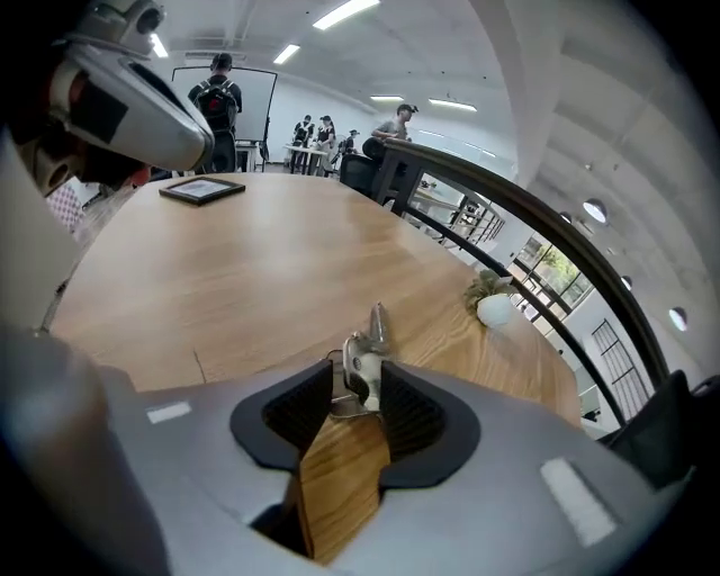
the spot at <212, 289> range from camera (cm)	15.5
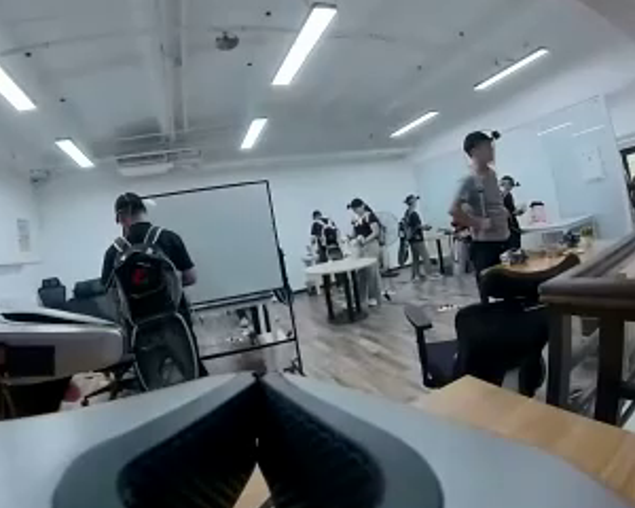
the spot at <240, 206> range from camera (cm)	252.9
